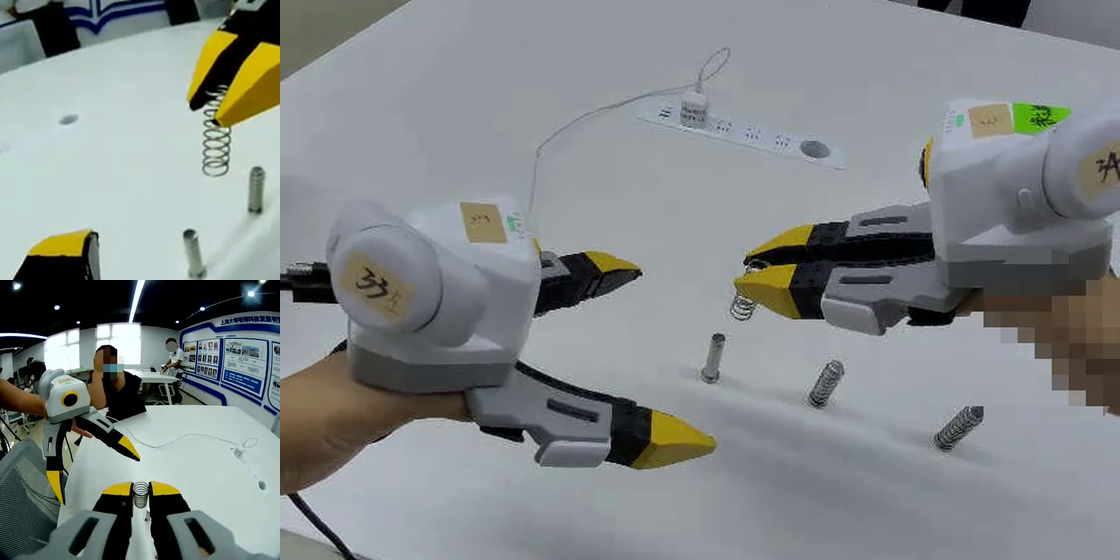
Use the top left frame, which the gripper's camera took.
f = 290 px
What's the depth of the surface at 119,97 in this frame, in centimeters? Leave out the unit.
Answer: 60.0
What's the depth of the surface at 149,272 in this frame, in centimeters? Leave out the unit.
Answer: 24.7
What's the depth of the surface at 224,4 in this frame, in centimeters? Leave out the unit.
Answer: 138.4
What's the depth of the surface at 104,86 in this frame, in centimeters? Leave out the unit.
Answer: 66.5
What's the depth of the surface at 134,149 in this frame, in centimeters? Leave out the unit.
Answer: 42.3
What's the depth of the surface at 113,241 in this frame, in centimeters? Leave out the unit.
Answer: 28.5
